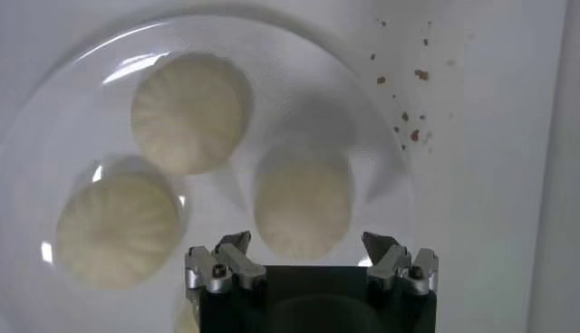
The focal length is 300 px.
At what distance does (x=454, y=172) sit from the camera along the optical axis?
0.29m

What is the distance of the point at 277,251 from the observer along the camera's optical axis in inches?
10.23

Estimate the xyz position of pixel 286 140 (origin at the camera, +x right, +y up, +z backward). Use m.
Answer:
(-0.006, 0.023, -0.250)

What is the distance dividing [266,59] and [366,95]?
8.4 cm

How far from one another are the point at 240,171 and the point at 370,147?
111 millimetres

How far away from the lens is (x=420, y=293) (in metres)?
0.14

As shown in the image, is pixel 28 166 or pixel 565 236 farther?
pixel 565 236

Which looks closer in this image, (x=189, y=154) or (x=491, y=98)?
(x=189, y=154)

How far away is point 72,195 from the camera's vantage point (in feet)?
0.73

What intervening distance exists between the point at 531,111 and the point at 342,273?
27.5cm

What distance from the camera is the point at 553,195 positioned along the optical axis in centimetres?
29.9

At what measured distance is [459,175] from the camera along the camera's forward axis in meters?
0.29

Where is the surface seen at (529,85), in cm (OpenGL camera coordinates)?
(23.4, 8.2, -29.1)

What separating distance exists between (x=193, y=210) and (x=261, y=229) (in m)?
0.06

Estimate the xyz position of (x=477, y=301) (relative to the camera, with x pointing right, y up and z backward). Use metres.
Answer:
(0.191, -0.139, -0.305)

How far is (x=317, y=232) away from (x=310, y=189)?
0.04 meters

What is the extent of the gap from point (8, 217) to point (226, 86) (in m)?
0.18

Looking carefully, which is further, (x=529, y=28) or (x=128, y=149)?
(x=529, y=28)

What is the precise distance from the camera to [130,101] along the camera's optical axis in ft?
0.72

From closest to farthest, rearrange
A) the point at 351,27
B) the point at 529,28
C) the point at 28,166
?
the point at 28,166, the point at 351,27, the point at 529,28

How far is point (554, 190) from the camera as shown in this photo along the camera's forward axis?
298 millimetres

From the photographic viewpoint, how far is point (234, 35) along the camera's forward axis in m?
0.22

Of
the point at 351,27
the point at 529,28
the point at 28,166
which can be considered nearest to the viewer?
the point at 28,166
